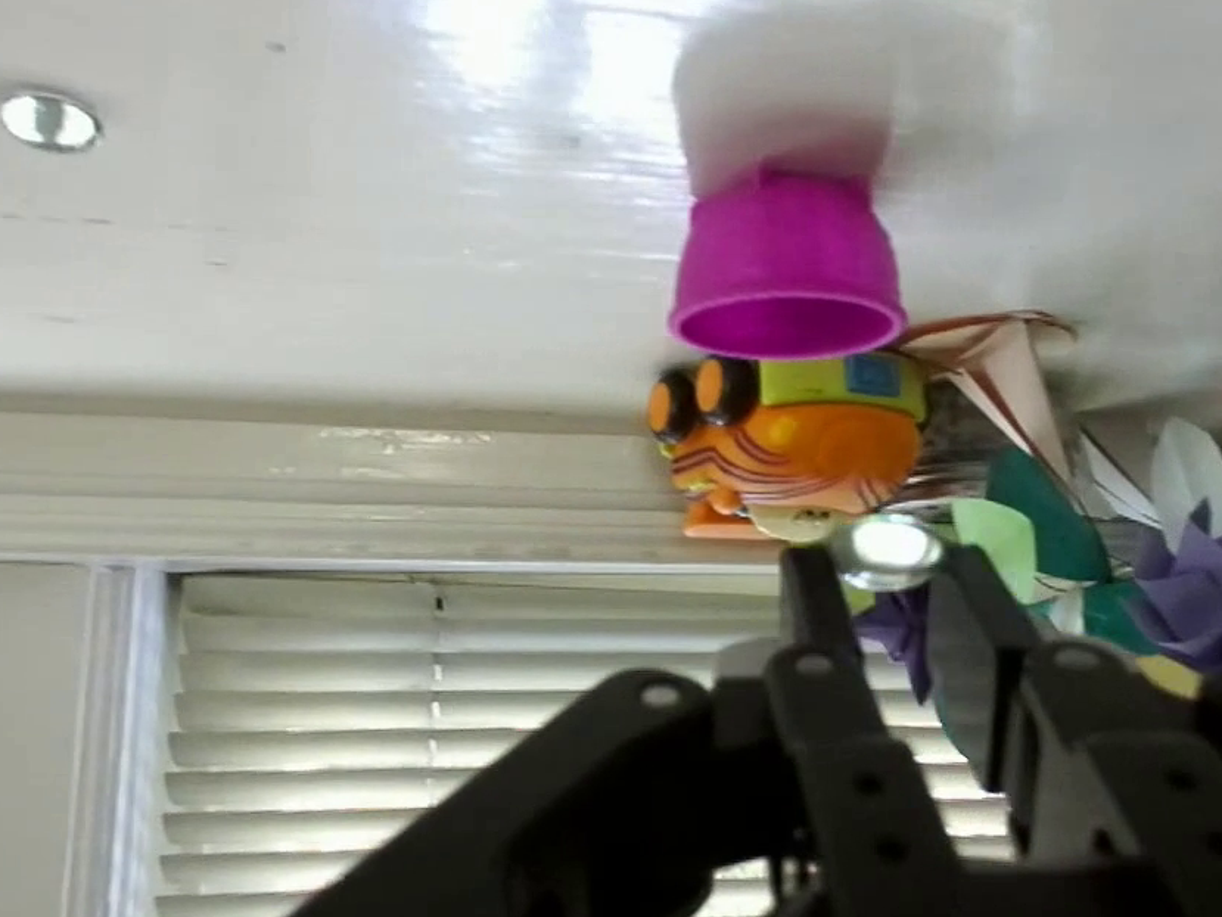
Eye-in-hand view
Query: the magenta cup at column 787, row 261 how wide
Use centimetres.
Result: The span of the magenta cup at column 787, row 261 from edge to edge is 5.1 centimetres.
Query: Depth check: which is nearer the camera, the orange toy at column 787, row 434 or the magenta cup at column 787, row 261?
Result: Between the magenta cup at column 787, row 261 and the orange toy at column 787, row 434, the nearer to the camera turns out to be the magenta cup.
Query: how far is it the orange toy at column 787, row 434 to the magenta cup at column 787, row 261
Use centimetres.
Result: Measured point to point, the orange toy at column 787, row 434 and the magenta cup at column 787, row 261 are 15.1 centimetres apart.
